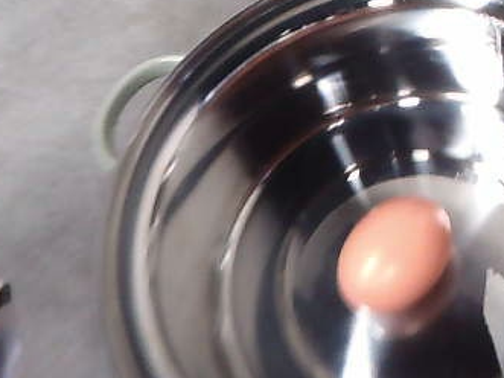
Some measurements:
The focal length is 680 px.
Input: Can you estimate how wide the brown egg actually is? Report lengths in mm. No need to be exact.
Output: 45 mm.
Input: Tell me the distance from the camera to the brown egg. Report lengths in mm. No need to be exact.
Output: 298 mm.
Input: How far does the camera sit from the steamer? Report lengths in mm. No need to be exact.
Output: 319 mm.
